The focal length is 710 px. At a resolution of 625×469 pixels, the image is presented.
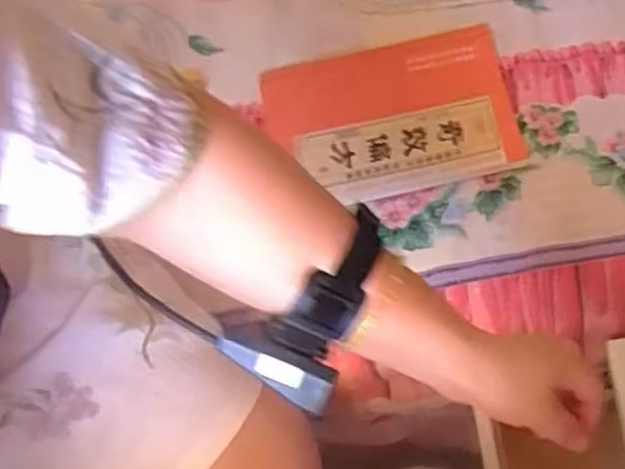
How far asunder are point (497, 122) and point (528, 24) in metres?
0.115

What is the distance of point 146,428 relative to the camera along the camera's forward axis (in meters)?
0.530

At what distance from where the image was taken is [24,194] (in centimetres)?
28.2

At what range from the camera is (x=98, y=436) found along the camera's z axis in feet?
1.739

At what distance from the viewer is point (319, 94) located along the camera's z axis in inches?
28.18

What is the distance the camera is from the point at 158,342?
54.1cm

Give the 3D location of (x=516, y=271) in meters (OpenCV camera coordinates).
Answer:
(0.176, 0.031, 0.595)

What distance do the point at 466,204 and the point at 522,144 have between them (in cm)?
7.7

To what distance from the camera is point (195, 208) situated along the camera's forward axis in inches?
15.13

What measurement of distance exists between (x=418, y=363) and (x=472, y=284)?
0.217 meters

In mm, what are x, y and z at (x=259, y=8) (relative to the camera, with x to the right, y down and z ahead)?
(-43, -223, 794)

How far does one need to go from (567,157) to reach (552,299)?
5.23 inches

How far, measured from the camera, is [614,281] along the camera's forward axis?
0.567m

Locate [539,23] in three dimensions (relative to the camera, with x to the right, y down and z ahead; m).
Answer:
(0.221, -0.203, 0.692)

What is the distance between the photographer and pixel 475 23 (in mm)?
706

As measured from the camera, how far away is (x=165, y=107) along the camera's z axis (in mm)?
335

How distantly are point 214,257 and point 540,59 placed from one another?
42.6 centimetres
